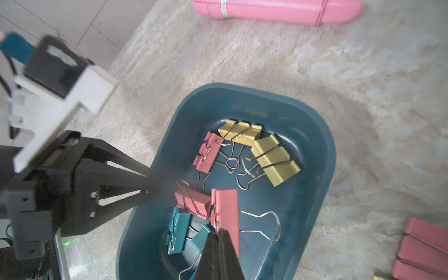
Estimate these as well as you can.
<question>If the aim is to nudge the long pink tube so it ends up further from the pink clip at pixel <209, 150>, should the gripper contact the long pink tube on its left or right side from the camera's perspective?</question>
<answer>Left</answer>
<question>Is the long pink tube closer to the image's left edge than to its right edge?</question>
<answer>No</answer>
